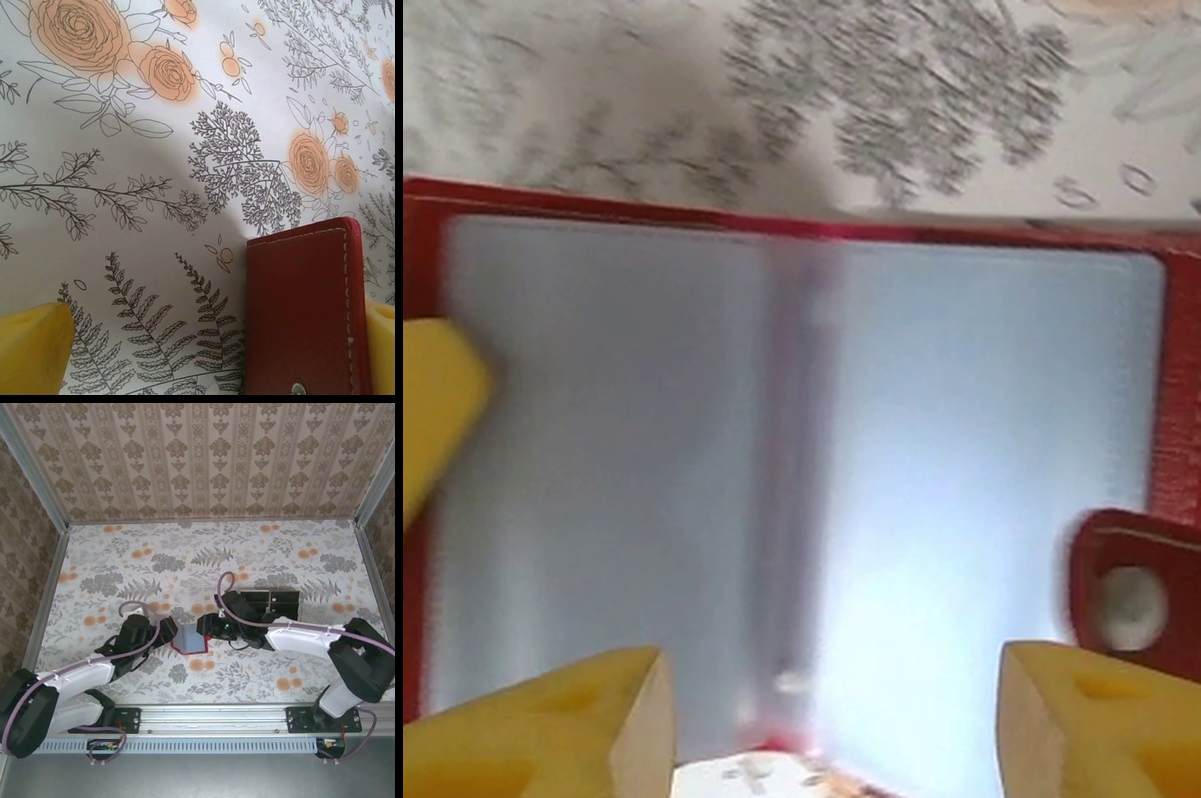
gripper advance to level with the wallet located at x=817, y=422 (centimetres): 8.5
